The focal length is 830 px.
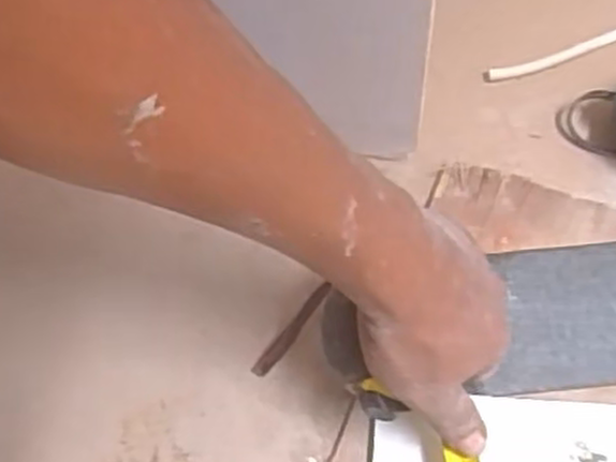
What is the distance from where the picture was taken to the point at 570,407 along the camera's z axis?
1.531 ft

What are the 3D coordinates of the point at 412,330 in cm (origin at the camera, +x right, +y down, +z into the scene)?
(4.6, 4.3, 36.2)

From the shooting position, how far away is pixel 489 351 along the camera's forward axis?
15.55 inches

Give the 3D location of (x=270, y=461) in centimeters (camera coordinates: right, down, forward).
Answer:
(-2.1, 13.3, 48.5)

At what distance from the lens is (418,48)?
47.8 cm

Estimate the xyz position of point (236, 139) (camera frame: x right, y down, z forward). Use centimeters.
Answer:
(-2.4, -3.1, 28.2)

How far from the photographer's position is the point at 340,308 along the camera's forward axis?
1.348ft

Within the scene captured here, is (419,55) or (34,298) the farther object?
(34,298)

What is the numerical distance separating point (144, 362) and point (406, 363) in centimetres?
20.6

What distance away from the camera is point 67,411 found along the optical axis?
1.668ft

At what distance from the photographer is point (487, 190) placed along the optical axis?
1.753ft

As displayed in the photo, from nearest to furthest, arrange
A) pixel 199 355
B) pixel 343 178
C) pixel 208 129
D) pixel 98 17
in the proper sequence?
pixel 98 17, pixel 208 129, pixel 343 178, pixel 199 355

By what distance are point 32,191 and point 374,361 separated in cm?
29.7

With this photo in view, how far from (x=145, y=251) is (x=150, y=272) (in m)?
0.02

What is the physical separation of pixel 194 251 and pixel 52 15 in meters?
0.32

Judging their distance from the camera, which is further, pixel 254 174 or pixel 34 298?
pixel 34 298

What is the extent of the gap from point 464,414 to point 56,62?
10.42 inches

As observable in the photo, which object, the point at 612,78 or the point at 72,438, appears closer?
the point at 72,438

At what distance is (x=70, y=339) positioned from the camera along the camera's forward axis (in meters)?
0.53

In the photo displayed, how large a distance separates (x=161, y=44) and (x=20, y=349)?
0.33 meters

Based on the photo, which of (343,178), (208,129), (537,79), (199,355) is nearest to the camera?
(208,129)

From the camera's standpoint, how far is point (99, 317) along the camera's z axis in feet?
1.75

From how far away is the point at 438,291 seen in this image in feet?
1.18
